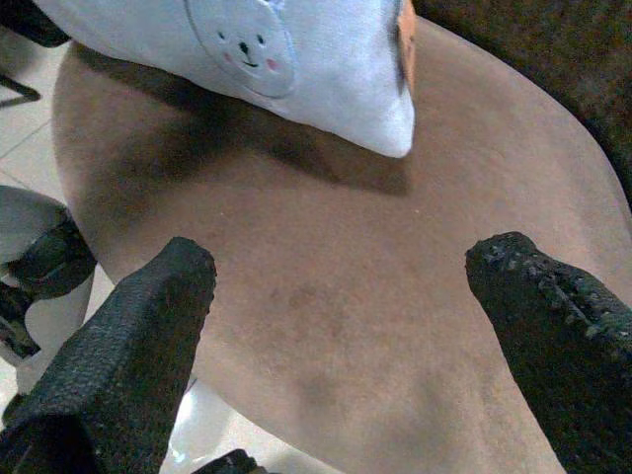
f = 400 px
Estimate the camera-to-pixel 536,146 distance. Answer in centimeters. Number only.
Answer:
40.8
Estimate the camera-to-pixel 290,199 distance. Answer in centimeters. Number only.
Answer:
30.4
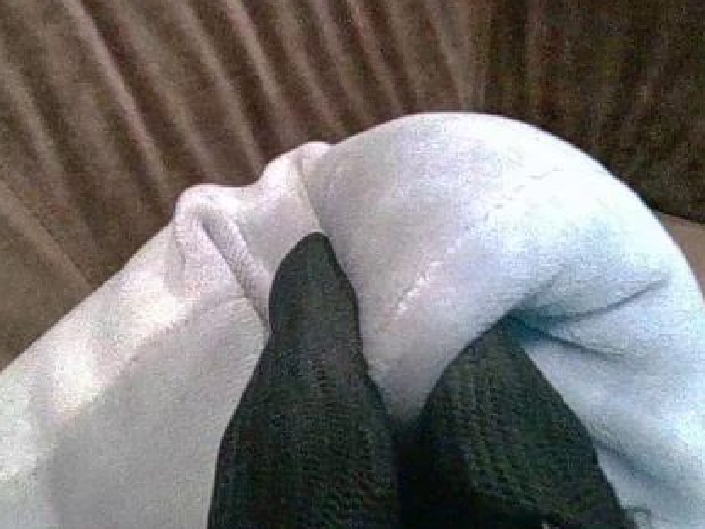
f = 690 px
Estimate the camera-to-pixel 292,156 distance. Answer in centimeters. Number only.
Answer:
13.7
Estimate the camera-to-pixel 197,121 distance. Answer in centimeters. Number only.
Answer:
46.3
